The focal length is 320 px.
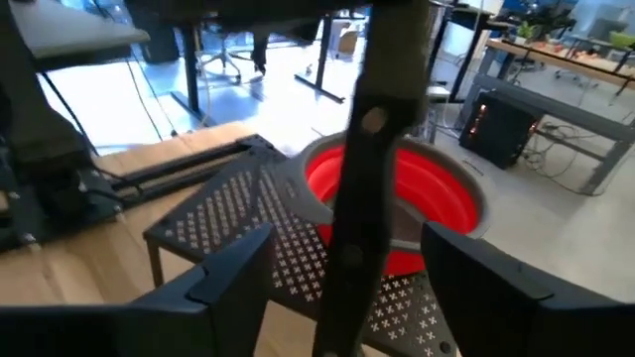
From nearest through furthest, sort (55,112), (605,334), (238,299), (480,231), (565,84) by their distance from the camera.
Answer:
(605,334) < (238,299) < (480,231) < (55,112) < (565,84)

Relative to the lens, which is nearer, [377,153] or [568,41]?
[377,153]

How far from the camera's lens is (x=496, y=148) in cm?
265.7

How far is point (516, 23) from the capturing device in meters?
2.754

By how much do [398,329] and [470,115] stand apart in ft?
9.339

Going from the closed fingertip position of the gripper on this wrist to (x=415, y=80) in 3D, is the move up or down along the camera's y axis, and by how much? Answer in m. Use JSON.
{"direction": "up", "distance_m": 0.044}

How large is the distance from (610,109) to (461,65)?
128.6 centimetres

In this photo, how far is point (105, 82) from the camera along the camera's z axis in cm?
286.2

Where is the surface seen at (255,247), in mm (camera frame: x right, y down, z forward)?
(-18, 18, 84)

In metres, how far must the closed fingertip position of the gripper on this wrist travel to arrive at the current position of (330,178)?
0.280

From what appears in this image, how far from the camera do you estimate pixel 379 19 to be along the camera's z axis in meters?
0.083

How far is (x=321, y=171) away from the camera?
0.378 m

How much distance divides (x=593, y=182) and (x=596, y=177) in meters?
0.051

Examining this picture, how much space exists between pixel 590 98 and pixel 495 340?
150.51 inches

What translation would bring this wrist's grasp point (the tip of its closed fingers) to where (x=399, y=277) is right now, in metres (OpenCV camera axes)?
(0.068, 0.084, 0.224)

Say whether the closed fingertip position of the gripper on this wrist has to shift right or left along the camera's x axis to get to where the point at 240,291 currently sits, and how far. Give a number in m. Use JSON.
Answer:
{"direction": "left", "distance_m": 0.029}

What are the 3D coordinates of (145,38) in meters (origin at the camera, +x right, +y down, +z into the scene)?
(-0.481, -0.377, 0.855)

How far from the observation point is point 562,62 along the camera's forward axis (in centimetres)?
231.0

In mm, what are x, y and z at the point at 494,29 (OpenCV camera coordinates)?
(1542, -1350, 2880)

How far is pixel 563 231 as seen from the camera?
2.078 m

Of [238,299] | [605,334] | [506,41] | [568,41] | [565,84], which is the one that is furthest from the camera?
[565,84]

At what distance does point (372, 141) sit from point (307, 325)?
1.276ft

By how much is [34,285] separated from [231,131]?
476mm

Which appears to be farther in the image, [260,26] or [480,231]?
[480,231]

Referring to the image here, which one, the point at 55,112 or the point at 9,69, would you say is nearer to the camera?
the point at 9,69

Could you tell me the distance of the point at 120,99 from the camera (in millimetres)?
2646

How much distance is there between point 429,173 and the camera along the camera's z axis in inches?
15.74
